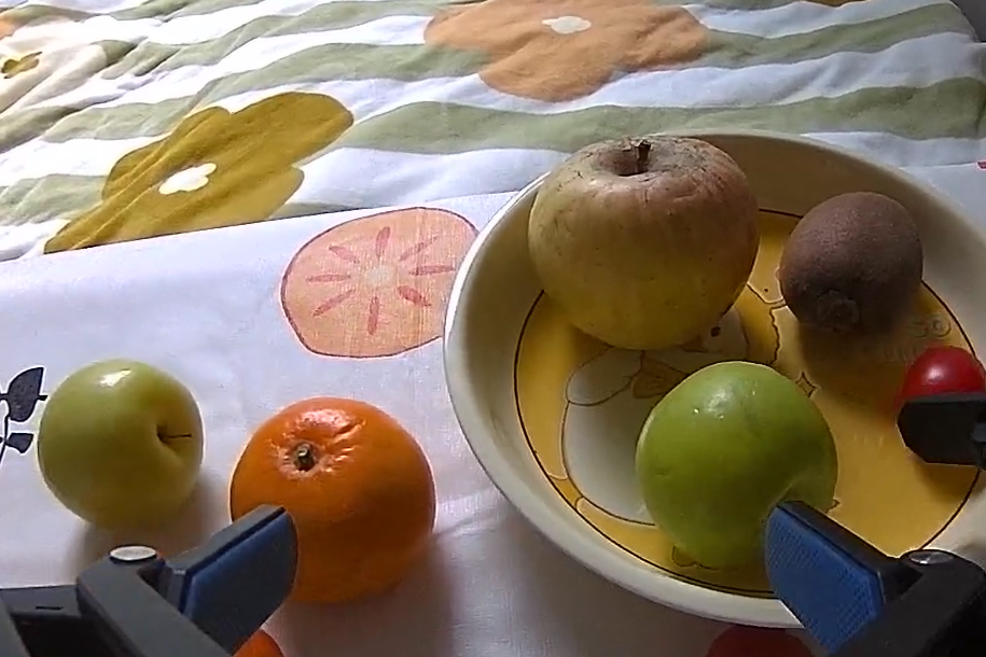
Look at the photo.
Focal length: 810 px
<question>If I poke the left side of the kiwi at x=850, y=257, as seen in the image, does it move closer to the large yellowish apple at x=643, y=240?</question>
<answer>no</answer>
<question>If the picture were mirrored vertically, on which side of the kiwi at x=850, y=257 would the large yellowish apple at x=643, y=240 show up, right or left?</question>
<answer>left</answer>
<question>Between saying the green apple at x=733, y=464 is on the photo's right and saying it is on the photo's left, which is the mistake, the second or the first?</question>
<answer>the second</answer>
